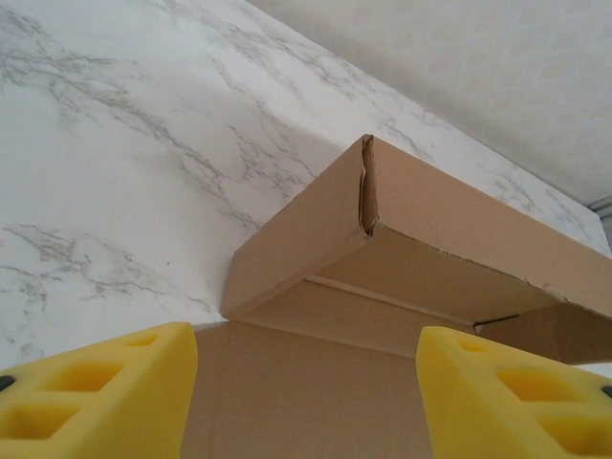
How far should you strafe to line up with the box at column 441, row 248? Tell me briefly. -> Probably 5.7 centimeters to the right.
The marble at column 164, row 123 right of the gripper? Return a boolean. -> False
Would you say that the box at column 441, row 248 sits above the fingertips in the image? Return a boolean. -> True.
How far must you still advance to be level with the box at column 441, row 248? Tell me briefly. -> 6.9 centimeters along the approach axis.
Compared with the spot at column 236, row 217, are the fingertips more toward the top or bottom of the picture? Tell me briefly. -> The fingertips are closer to the bottom edge than the spot at column 236, row 217.
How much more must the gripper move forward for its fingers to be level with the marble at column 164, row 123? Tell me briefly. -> Something like 23.7 centimeters.
